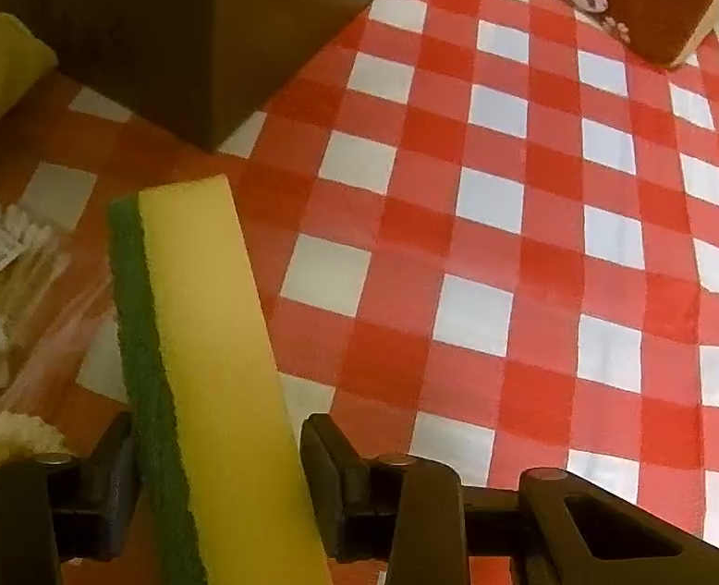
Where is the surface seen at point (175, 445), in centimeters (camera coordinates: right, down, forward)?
(-3.3, 2.9, 12.3)

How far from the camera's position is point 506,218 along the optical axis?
27.8 cm

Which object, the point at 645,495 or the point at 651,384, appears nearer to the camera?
the point at 645,495

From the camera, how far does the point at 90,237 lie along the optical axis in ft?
0.788

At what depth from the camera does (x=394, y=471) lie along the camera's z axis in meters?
0.099

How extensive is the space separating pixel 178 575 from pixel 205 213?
0.257 ft

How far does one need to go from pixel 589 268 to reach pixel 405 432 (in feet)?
0.350

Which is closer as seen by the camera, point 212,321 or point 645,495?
point 212,321

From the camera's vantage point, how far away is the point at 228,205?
0.153m

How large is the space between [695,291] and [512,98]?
0.406 ft

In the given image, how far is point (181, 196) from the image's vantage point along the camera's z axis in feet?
0.500

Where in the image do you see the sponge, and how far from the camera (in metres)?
[214, 363], 0.132 metres

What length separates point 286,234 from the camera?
256 millimetres

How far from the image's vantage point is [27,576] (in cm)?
6.2

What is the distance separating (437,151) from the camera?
0.291 meters

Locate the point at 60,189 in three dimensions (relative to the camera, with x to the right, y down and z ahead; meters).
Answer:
(-0.115, -0.040, 0.248)

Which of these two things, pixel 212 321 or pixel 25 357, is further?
pixel 25 357

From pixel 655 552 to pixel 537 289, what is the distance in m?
0.191
